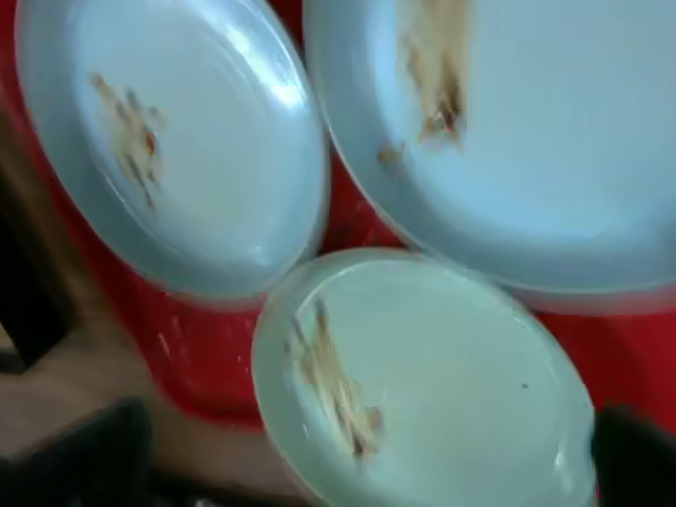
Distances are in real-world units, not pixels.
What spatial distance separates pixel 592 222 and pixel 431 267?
0.066 meters

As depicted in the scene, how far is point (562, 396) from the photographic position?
0.201 metres

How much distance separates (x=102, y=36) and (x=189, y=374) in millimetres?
221

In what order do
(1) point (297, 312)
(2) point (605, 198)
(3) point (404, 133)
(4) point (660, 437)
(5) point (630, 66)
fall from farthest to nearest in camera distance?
(1) point (297, 312)
(3) point (404, 133)
(2) point (605, 198)
(5) point (630, 66)
(4) point (660, 437)

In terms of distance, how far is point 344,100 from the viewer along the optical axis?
191 mm

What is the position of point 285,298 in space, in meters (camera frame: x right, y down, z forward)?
(-0.027, 0.023, 0.245)

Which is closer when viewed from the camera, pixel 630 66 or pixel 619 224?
pixel 630 66

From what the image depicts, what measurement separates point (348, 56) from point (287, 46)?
28 mm

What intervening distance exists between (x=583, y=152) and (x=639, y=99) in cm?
2.4

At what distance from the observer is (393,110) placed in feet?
0.626

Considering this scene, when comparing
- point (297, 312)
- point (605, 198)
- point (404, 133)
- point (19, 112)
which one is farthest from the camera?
point (19, 112)

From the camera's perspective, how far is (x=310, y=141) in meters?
0.210

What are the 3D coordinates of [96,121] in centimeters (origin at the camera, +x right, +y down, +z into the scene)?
(-13.6, -7.5, 27.0)

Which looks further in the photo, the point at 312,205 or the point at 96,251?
the point at 96,251

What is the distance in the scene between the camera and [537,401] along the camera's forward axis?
0.207m

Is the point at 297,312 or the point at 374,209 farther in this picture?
the point at 297,312

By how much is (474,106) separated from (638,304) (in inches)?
3.99

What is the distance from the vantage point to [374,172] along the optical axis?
7.60 inches

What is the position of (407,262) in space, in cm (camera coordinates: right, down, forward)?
(3.1, 0.4, 20.6)

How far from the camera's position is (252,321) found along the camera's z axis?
28.4 cm

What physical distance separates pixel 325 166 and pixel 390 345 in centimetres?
9.5

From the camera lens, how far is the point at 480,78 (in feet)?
0.541

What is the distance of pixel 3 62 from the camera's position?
0.276m
